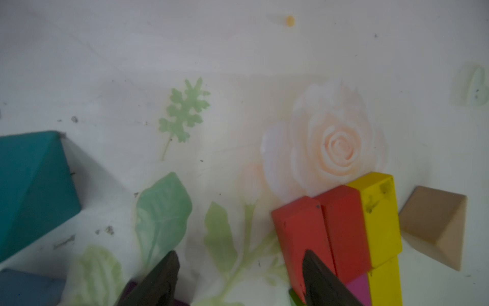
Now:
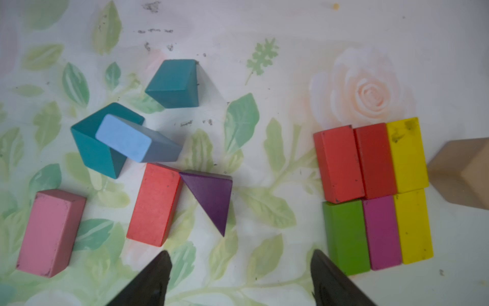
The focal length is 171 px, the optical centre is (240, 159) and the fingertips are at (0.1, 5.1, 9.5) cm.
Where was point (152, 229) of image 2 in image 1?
out of view
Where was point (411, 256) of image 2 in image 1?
out of view
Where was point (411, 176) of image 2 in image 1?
[385, 246]
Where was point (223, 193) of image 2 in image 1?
out of view
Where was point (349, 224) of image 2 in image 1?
out of view
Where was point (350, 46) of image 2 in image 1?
[313, 82]
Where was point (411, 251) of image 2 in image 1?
out of view
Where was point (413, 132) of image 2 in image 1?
[388, 196]
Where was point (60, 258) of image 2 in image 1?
out of view
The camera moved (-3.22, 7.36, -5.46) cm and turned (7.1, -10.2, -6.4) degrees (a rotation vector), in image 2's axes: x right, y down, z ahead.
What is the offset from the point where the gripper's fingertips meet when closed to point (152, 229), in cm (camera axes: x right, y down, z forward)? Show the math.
Match in image 1: out of view, so can't triangulate
Depth ≈ 14.2 cm
Right of the camera ≈ -7.3 cm
Down from the camera ≈ 5.4 cm
Offset = (right, down, depth) - fingertips = (-7.3, 5.4, 14.2) - (0.1, 5.1, 9.5) = (-7.4, 0.3, 4.7) cm
Would closing now pinch that exact spot? no
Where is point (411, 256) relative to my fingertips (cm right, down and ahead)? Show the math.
Match in image 1: out of view, so can't triangulate
Depth ≈ 15.3 cm
Right of the camera ≈ 15.4 cm
Down from the camera ≈ 8.0 cm
Offset = (right, down, depth) - fingertips = (15.4, 8.0, 15.3) - (0.1, 5.1, 9.5) = (15.3, 2.9, 5.8) cm
Would closing now pinch that exact spot? no
